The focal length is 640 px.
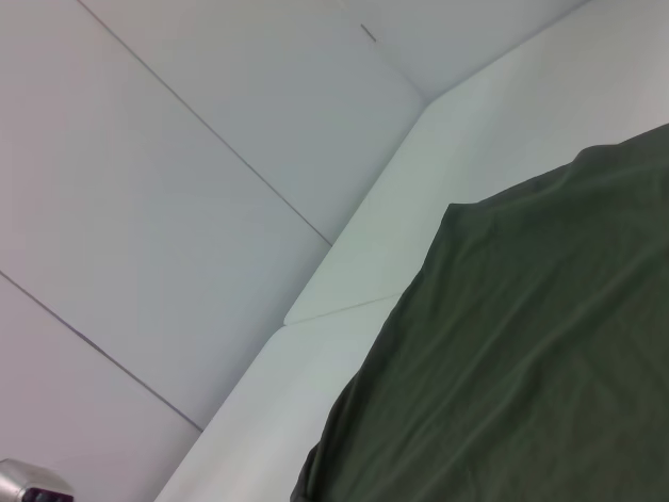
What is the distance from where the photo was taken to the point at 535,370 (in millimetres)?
467

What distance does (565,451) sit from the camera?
398 millimetres

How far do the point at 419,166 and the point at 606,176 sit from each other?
522mm

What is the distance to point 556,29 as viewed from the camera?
3.399ft

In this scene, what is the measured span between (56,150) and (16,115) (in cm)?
7.1

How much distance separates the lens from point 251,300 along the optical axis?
108.5 centimetres

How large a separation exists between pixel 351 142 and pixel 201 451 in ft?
2.041

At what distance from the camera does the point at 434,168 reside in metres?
1.006

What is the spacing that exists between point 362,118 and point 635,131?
693mm

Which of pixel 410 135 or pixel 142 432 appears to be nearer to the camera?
pixel 142 432

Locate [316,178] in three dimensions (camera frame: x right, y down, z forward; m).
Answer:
(-0.032, -0.133, 1.182)

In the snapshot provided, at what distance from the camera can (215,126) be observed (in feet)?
3.594

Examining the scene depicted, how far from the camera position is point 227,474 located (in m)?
0.783

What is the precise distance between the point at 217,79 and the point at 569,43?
0.563 metres

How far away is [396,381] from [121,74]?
0.699 meters

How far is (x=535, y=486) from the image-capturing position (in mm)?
396

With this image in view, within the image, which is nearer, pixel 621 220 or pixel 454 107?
pixel 621 220

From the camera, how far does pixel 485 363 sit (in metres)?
0.523

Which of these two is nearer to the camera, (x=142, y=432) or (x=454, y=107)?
(x=142, y=432)

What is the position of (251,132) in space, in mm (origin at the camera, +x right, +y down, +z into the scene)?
(-144, -206, 1128)

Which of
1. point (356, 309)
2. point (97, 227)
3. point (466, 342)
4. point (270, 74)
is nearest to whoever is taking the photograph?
point (466, 342)

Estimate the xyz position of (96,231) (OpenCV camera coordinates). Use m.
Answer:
(-0.358, -0.029, 0.980)

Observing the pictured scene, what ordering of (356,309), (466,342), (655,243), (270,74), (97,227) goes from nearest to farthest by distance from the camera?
1. (655,243)
2. (466,342)
3. (356,309)
4. (97,227)
5. (270,74)
